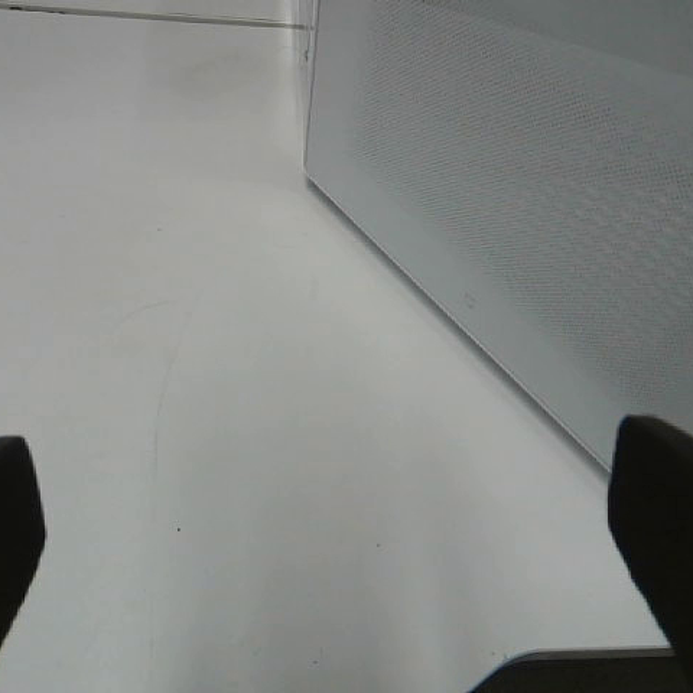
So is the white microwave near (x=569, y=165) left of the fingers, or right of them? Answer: right
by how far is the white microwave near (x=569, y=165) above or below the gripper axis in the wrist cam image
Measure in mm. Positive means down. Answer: -20
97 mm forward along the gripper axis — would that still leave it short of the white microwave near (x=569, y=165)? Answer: yes
